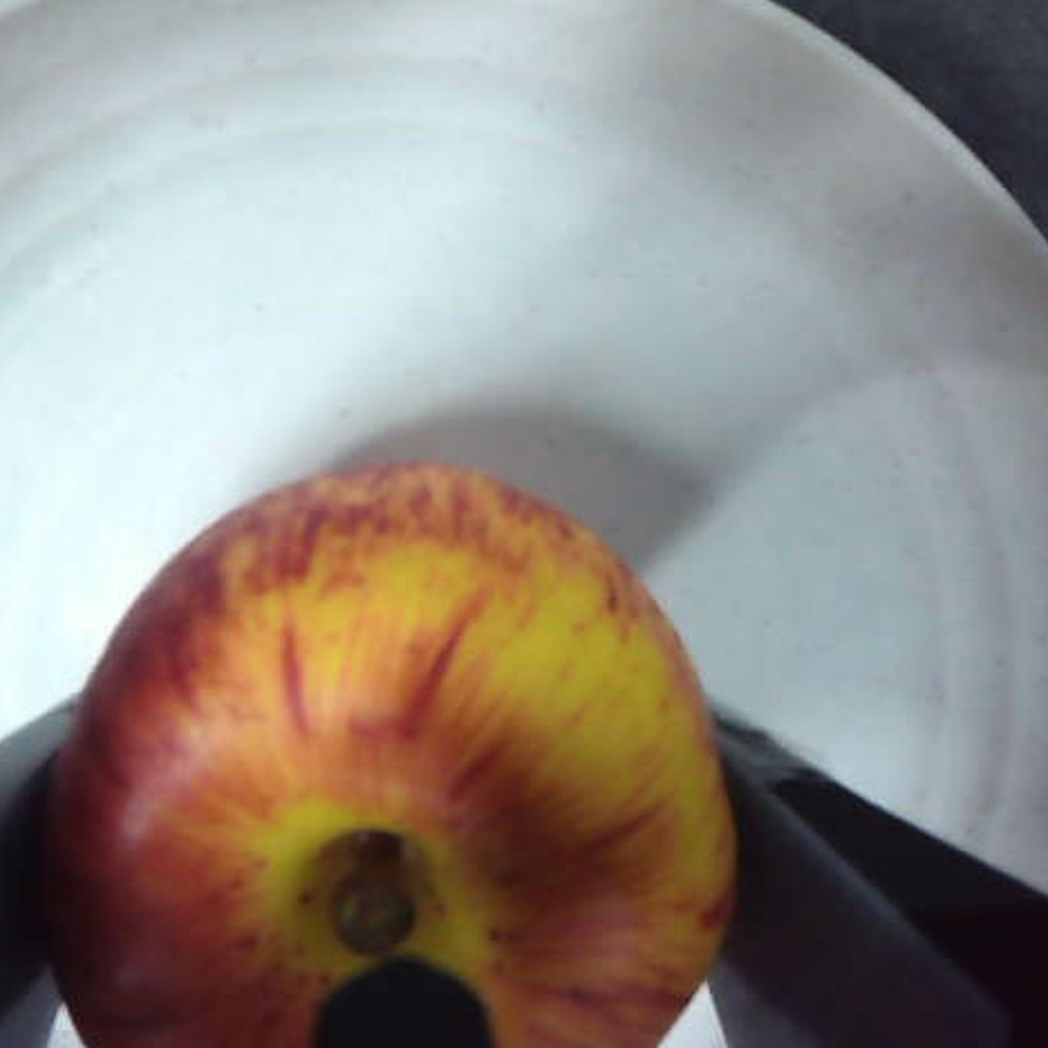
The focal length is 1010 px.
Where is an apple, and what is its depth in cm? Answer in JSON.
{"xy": [393, 724], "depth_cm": 8.1}
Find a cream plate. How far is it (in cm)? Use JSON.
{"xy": [157, 247], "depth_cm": 13.6}
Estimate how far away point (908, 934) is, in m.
0.078
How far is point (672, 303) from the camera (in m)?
0.134
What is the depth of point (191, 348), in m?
0.141
